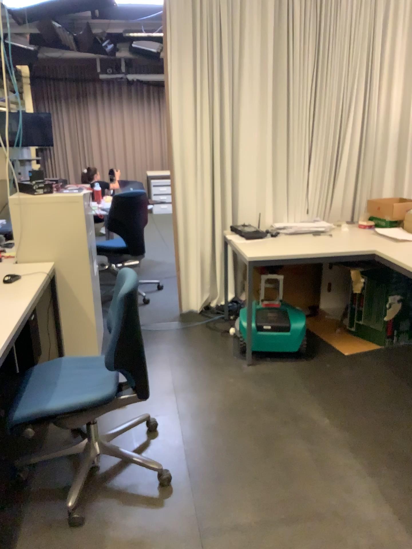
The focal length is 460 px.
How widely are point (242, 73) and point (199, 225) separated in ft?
3.89

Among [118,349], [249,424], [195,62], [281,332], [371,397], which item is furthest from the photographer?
[195,62]

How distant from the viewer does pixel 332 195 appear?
12.3 ft

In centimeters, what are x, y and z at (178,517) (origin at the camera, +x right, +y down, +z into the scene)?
(-11, 96, 181)

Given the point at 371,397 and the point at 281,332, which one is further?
the point at 281,332

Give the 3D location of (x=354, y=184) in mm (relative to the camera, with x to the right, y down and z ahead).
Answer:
(1201, -722, 3746)

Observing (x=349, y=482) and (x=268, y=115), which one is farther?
(x=268, y=115)

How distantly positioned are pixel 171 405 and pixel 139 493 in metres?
0.67

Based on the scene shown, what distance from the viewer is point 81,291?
2844 millimetres

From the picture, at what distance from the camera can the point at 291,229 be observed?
131 inches

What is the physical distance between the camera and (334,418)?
2.42 m

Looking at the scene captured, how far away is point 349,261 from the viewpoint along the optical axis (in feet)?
10.0

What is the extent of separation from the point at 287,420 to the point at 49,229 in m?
1.73

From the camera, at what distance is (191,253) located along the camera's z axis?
3723mm

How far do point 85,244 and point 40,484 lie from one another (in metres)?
1.32

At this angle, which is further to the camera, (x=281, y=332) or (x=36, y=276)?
(x=281, y=332)

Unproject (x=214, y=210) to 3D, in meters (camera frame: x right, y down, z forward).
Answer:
(0.06, -0.51, 3.73)

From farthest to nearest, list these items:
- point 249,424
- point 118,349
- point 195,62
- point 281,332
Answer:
point 195,62, point 281,332, point 249,424, point 118,349

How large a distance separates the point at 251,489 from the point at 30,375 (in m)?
1.09

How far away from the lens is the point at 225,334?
347 centimetres

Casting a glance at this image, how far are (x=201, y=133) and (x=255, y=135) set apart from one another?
41 cm

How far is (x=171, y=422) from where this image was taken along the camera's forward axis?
241cm

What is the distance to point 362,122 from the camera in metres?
3.61
